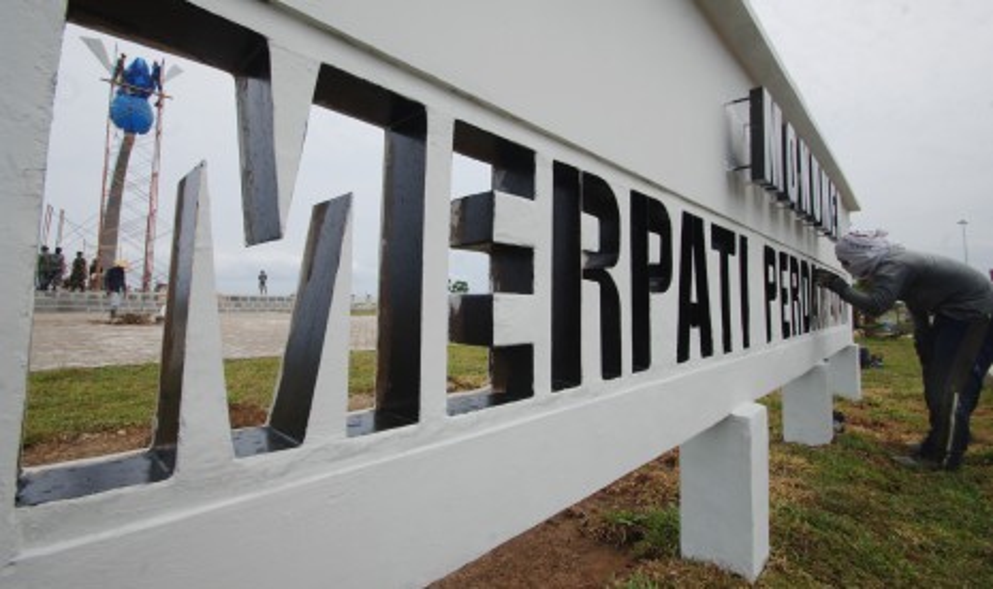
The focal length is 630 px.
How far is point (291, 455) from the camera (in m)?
1.12
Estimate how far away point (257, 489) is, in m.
1.10
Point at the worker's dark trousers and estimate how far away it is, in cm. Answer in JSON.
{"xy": [953, 383], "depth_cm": 350.4}
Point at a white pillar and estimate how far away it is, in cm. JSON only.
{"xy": [727, 494], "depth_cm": 226.8}
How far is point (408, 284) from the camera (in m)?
1.27
